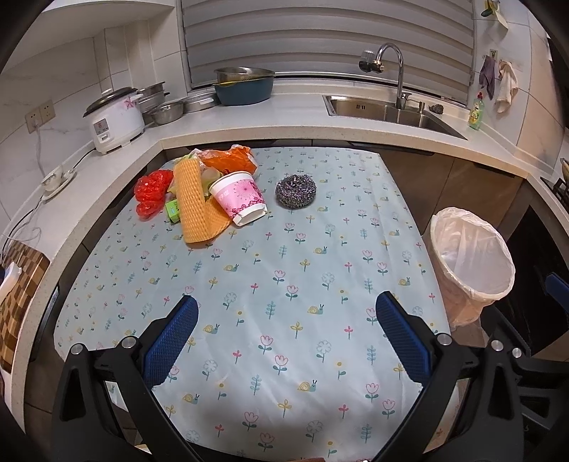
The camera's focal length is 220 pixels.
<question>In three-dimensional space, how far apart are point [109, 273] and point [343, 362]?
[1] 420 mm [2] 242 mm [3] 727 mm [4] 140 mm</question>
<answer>1</answer>
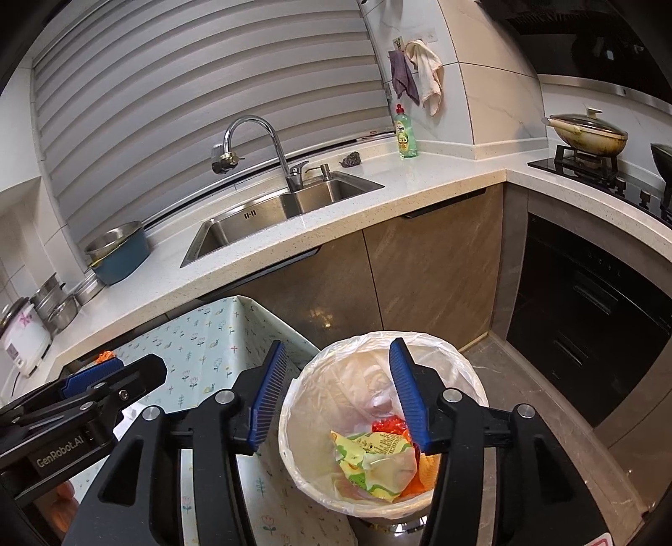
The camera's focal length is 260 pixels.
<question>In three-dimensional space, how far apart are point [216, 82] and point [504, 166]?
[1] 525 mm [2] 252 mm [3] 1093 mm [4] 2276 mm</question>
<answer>3</answer>
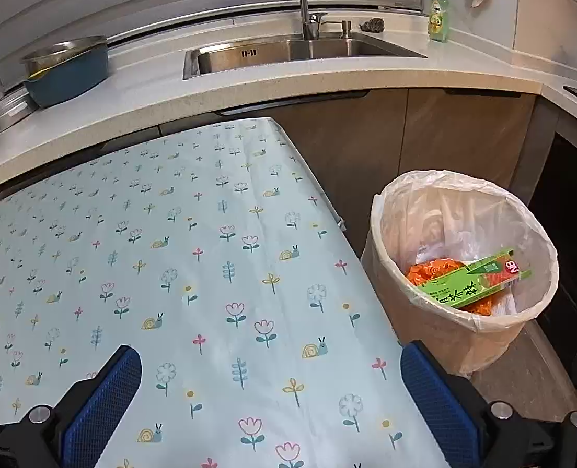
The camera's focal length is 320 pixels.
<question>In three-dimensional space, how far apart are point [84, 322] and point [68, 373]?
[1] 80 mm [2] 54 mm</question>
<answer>2</answer>
